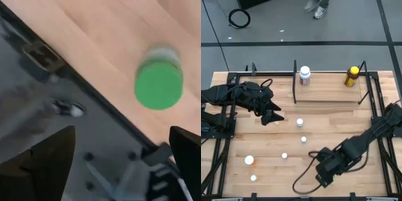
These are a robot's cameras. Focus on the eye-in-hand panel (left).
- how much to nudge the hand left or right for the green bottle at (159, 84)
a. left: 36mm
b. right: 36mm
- b. right: 36mm
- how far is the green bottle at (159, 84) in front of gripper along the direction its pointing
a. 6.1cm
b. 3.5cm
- a. 6.1cm
